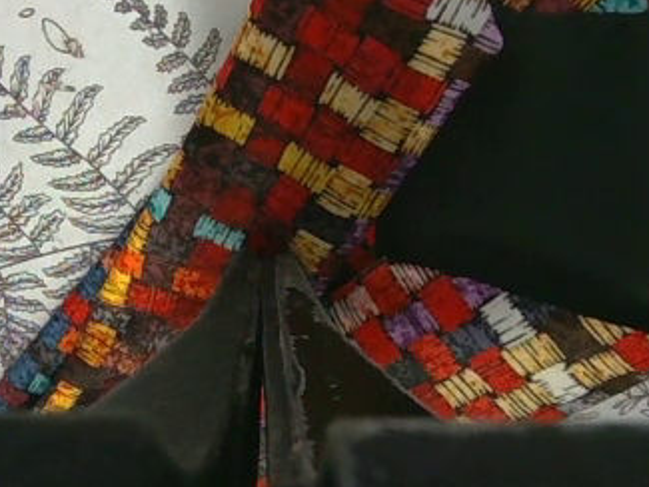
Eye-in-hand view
depth check: the point at (92,358) beyond the point at (226,326)?
yes

Need depth of the point at (172,82) from the camera.
148 mm

Check the photo: how much farther is the point at (648,48) than the point at (442,464)?
92 mm

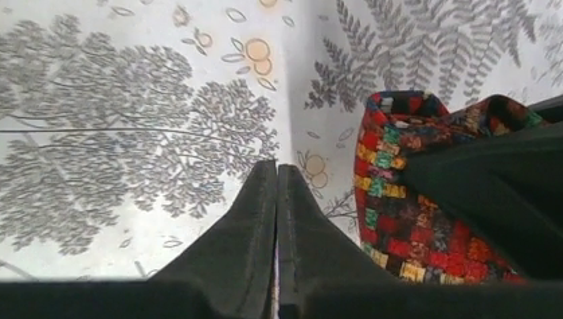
depth check: the point at (406,140) beyond the point at (350,264)?
yes

Need depth of the point at (386,181) from the camera.
219 mm

Check the photo: how much farther is the point at (110,20) than the point at (531,216)?
36 mm

